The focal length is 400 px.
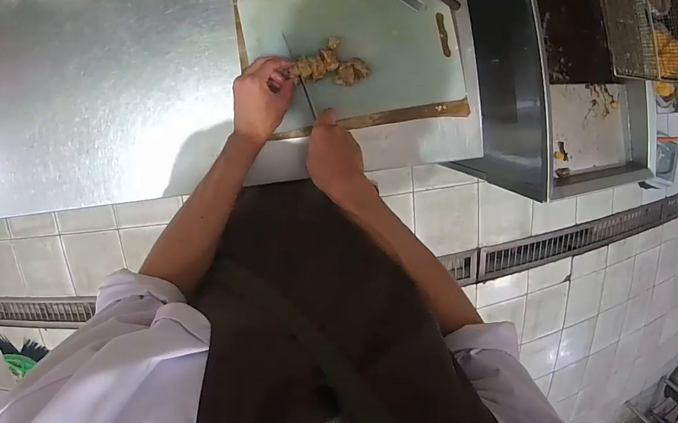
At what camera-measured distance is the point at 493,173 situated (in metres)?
0.848

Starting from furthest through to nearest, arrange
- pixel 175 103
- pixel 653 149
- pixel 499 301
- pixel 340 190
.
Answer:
1. pixel 499 301
2. pixel 653 149
3. pixel 175 103
4. pixel 340 190

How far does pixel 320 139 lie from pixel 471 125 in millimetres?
295

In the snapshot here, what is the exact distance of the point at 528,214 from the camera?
169.7 centimetres

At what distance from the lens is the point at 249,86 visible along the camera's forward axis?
51.2 cm

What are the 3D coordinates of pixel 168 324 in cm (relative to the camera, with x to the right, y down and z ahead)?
(-10.4, 7.3, 22.4)

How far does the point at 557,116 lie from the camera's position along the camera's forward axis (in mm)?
764

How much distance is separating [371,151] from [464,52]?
0.244 m

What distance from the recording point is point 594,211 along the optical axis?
1778mm

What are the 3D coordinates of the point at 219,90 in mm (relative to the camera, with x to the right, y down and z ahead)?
(-185, -190, 580)

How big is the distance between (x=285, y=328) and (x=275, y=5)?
493 mm

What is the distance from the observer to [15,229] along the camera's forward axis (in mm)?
1383

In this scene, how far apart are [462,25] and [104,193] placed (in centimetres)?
69.2

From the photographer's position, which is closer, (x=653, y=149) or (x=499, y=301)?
(x=653, y=149)

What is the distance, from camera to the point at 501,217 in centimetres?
168.4

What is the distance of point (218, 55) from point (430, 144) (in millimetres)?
382

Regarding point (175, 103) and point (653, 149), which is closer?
point (175, 103)

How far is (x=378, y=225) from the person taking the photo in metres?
0.498

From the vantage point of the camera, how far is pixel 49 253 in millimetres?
1415

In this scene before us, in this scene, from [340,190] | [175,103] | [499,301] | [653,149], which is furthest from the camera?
[499,301]

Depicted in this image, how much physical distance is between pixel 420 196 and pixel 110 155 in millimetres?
1248

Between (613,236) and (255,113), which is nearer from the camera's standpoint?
(255,113)

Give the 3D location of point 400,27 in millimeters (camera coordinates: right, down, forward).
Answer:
(109, -300, 599)
